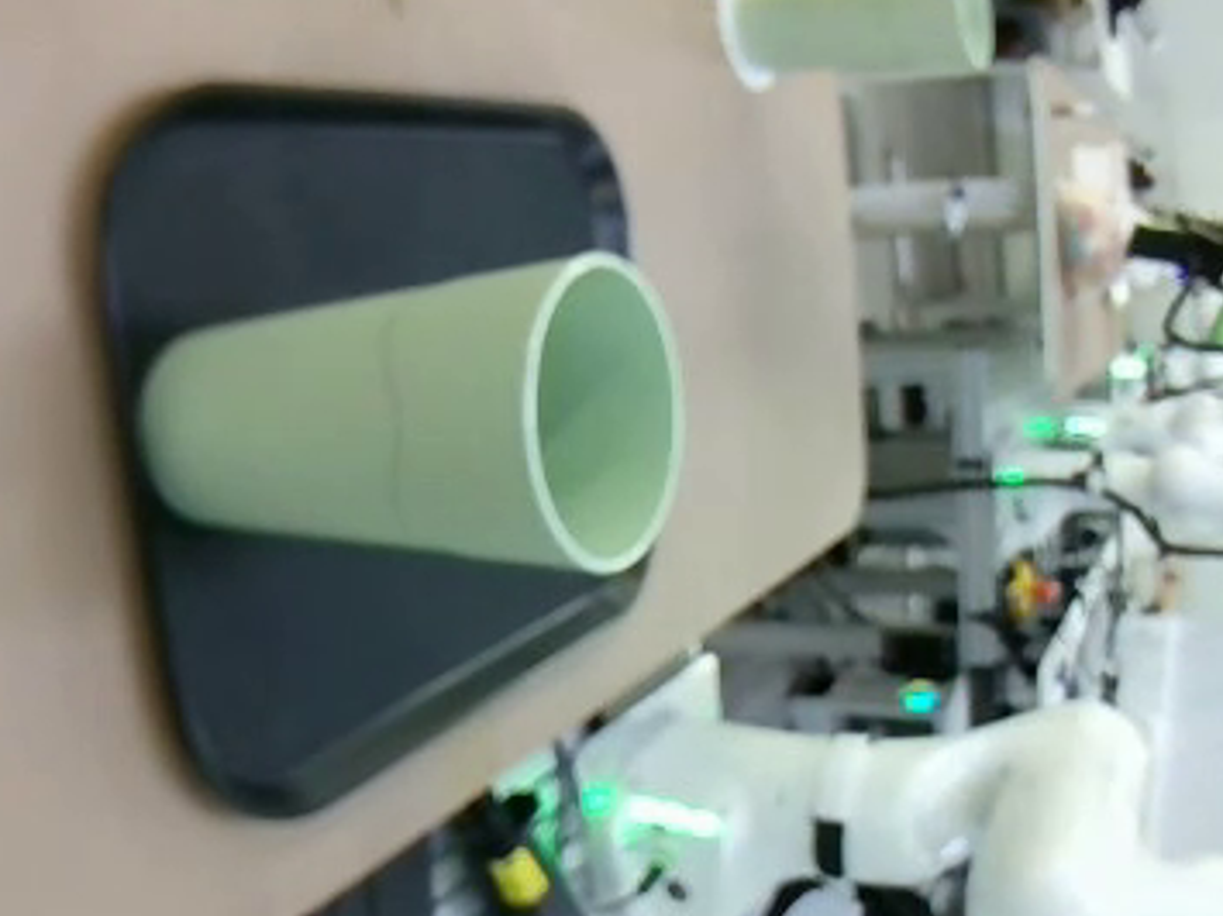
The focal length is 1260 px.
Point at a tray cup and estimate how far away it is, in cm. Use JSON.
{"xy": [411, 408], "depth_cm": 32.0}
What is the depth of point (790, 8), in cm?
75.2
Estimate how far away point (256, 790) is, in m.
0.427
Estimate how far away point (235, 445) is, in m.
0.362
